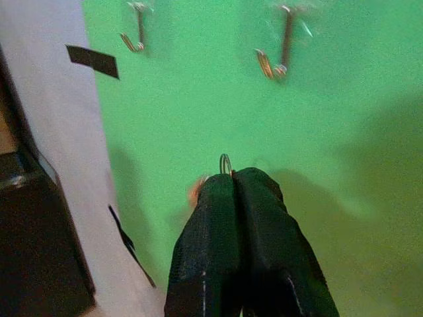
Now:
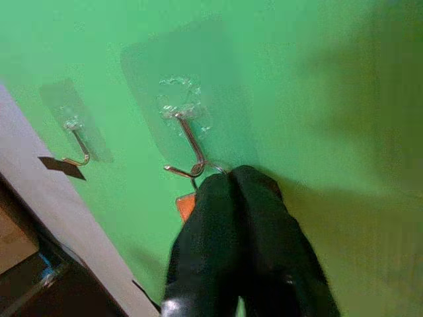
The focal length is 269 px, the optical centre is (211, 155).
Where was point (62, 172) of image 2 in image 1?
[90, 67]
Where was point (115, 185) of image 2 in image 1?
[154, 88]
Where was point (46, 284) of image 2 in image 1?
[15, 184]
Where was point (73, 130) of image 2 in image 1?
[139, 12]
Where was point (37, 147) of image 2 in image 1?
[71, 31]
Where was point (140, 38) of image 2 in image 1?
out of view
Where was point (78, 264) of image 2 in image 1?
[50, 179]
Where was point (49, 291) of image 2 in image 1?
[17, 192]
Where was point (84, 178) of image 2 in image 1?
[117, 76]
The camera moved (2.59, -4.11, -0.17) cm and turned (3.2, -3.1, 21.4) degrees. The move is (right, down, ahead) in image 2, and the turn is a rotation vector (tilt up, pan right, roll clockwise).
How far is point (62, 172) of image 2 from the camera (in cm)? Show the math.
Match in image 1: (90, 67)
Lens distortion: small
With the camera's turn undone = (90, 67) rotated by (-3.2, 3.1, -21.4) degrees = (88, 130)
Disparity in y = 130 - 172 = -42 px
Pixels from centre = 130 - 155 = -25 px
Depth = (focal length * move down - pixels from centre * move ahead) / disparity = (269 * (-4.11) - (-25) * (-0.17)) / (-42) = (-1105.59 - 4.25) / (-42) = -1109.84 / (-42) = 26.4 cm
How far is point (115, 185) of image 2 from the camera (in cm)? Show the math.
Match in image 1: (154, 88)
Lens distortion: small
With the camera's turn undone = (154, 88) rotated by (-3.2, 3.1, -21.4) degrees = (152, 126)
Disparity in y = 126 - 185 = -59 px
Pixels from centre = 126 - 155 = -29 px
Depth = (focal length * move down - pixels from centre * move ahead) / disparity = (269 * (-4.11) - (-29) * (-0.17)) / (-59) = (-1105.59 - 4.93) / (-59) = -1110.52 / (-59) = 18.8 cm
